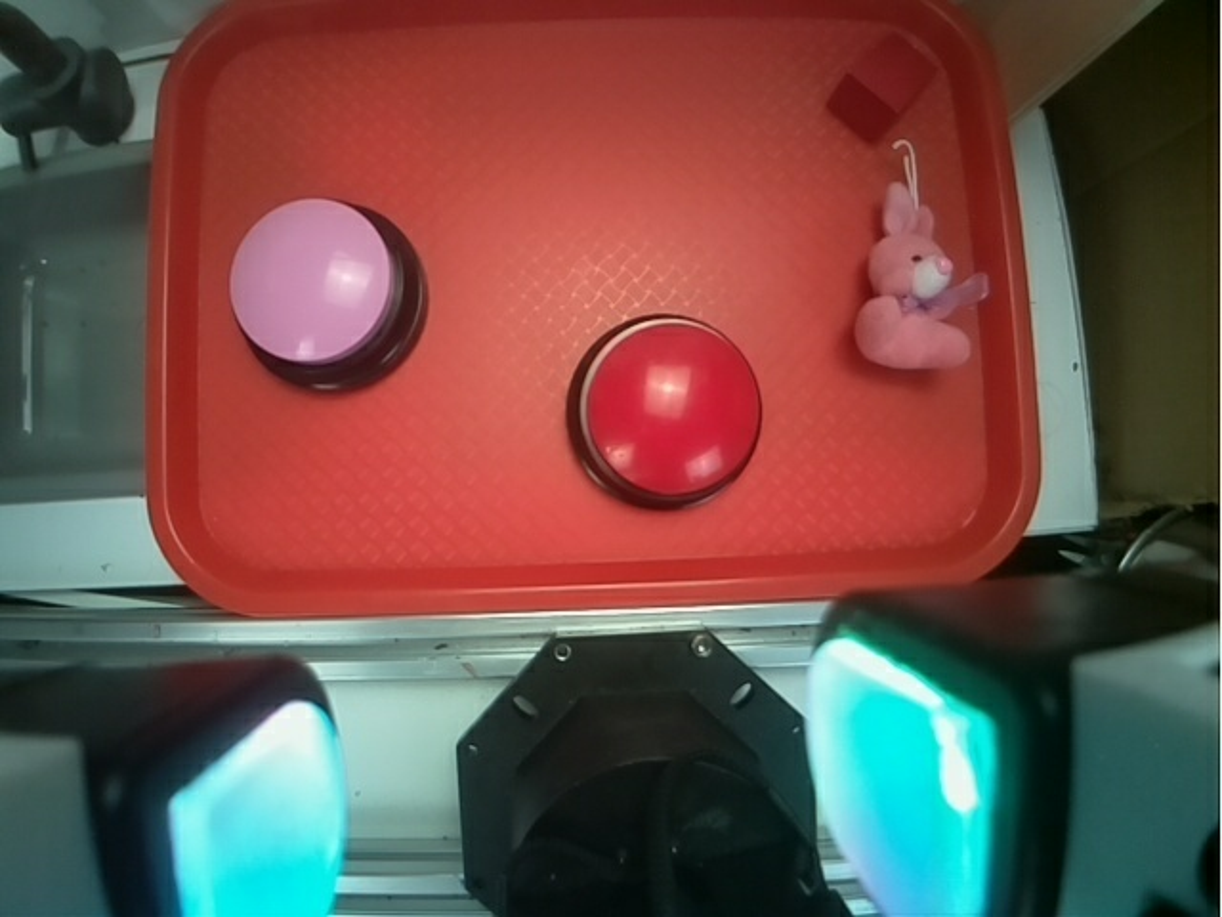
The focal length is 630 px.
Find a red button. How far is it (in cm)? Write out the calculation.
Position in the image: (669, 407)
Endpoints: (571, 412), (760, 412)
Size in the image = 760 - 571 = 189 px
Physical size ≈ 8.2 cm
Depth = focal length · physical size / size in the image = 630 · 8.2 / 189 = 27.3 cm
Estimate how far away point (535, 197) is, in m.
0.30
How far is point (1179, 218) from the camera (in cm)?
25.7
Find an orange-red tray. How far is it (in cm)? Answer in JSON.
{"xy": [573, 115], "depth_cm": 30.4}
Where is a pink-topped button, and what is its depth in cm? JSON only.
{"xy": [314, 287], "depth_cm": 26.1}
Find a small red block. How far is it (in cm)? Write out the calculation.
Position in the image: (879, 86)
Endpoints: (846, 126), (915, 47)
Size in the image = √((915 - 846)² + (126 - 47)²) = 105 px
Physical size ≈ 5.1 cm
Depth = focal length · physical size / size in the image = 630 · 5.1 / 105 = 30.6 cm
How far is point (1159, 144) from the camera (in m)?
0.26
